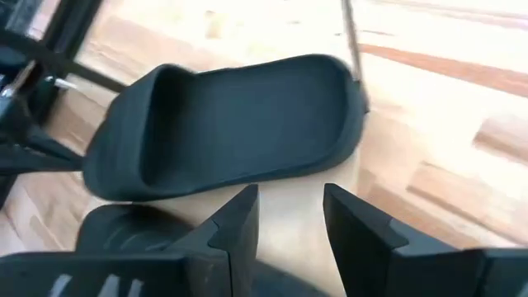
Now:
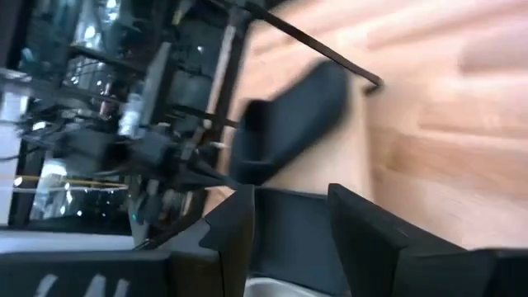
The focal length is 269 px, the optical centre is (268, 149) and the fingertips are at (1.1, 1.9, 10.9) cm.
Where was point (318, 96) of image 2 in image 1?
[306, 102]
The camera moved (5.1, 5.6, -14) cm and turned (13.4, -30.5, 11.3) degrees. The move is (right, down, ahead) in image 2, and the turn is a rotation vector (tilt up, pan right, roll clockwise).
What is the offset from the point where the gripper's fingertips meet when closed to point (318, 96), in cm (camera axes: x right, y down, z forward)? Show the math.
In image 1: (306, 102)
Lens distortion: small
With the camera's turn undone = (306, 102) rotated by (-13.4, 30.5, -11.3) degrees = (472, 138)
Disparity in x = 472 - 318 = 154 px
Pixels from centre = 472 - 268 = 204 px
Depth = (focal length · move right - pixels from centre · move ahead) / disparity = (269 · 5.1 - 204 · (-14)) / 154 = (1371.9 - (-2856)) / 154 = 4227.9 / 154 = 27.5 cm
Right of the camera = (x - centre x) · depth / focal length = (318 - 268) · 27.5 / 269 = 5.1 cm
Down from the camera = (y - centre y) · depth / focal length = (96 - 149) · 27.5 / 269 = -5.4 cm
Offset = (right, down, depth) - fingertips = (5.1, -5.4, 27.5) - (1.1, 1.9, 10.9) = (4.0, -7.3, 16.6) cm
If I closed now, would that point be between the fingertips? no
